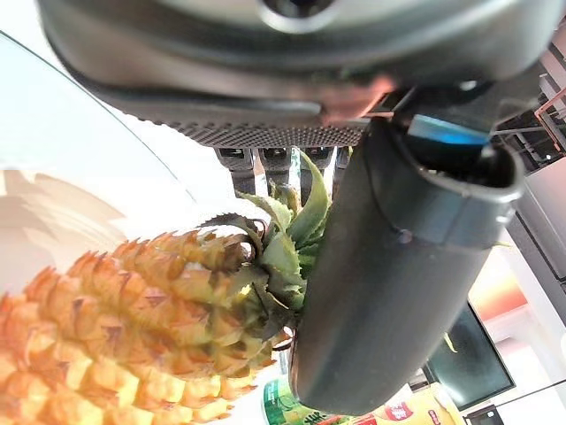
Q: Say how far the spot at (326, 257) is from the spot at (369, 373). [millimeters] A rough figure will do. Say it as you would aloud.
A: thirty-five millimetres
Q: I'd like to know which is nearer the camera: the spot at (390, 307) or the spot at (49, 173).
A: the spot at (390, 307)
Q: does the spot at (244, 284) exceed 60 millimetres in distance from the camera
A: yes
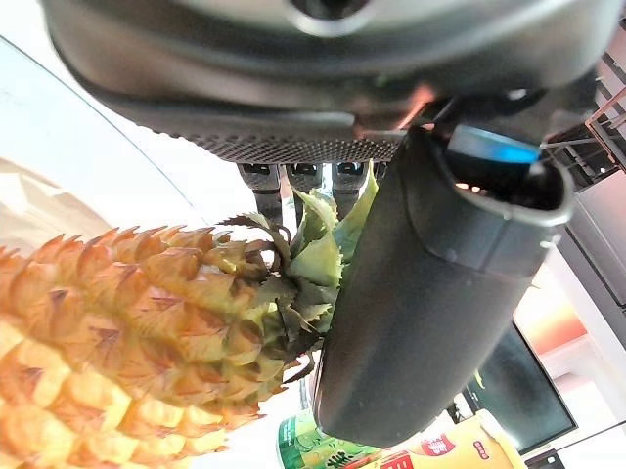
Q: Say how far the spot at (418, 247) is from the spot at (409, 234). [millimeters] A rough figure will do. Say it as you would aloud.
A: three millimetres
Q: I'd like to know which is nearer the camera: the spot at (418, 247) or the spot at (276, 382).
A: the spot at (418, 247)
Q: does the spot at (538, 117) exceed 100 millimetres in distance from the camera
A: no
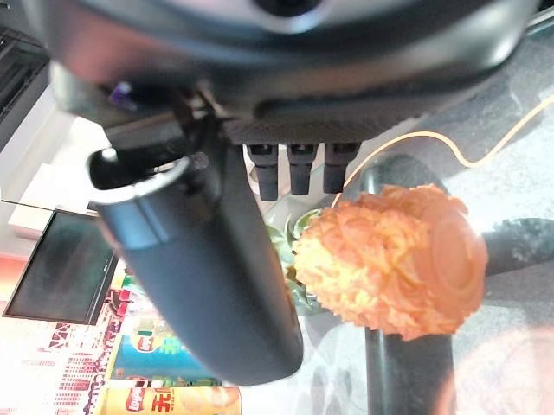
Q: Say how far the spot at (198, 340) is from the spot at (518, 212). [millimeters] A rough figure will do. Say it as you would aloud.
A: two hundred fifteen millimetres
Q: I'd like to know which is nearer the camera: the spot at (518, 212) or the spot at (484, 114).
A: the spot at (518, 212)
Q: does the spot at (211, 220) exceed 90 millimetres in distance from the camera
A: no
